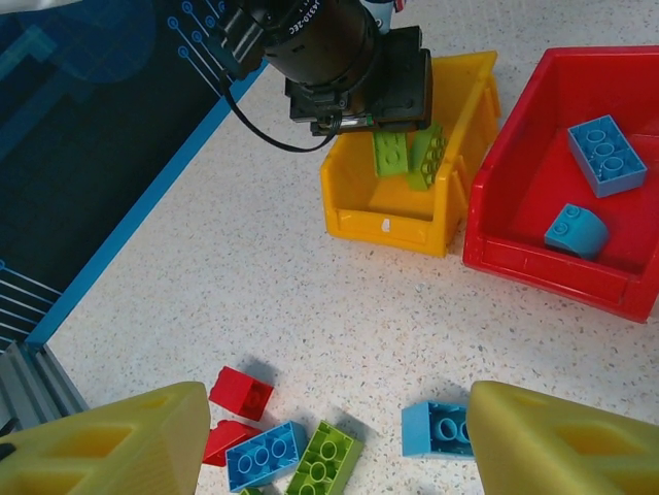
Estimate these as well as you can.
What's the distance from my viewpoint to the point at x=49, y=317? Tell me briefly.
It's about 24.4 inches away.

depth from camera for the red bin located at x=515, y=248
Tell me briefly.
I'd estimate 11.0 inches.

distance from camera to the point at x=554, y=122? Tell me briefly.
The point at x=554, y=122 sits about 13.8 inches away.

How much distance separates the camera from the point at x=182, y=461? Tell me briefly.
Roughly 3.1 inches from the viewpoint.

which of the point at x=425, y=168 and the point at x=319, y=141 does the camera see from farther away
Tell me briefly.
the point at x=319, y=141

How far does the camera sit from the point at x=589, y=325? Tell me briefly.
10.9 inches, roughly.

Can you estimate how far the point at x=49, y=317 is from the red bin located at x=515, y=248? Tell me briefly.
Looks like 26.3 inches.

